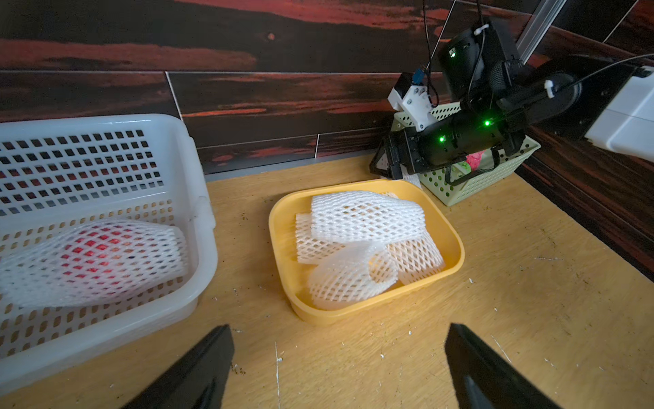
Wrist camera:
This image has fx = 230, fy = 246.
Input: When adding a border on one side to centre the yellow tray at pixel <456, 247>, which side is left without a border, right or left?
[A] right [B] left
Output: B
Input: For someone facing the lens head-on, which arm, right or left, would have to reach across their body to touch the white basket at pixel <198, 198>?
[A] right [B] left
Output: B
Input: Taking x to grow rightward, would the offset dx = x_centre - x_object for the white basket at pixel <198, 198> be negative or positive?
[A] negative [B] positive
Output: B
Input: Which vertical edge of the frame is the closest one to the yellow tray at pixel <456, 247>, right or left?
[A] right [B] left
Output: A
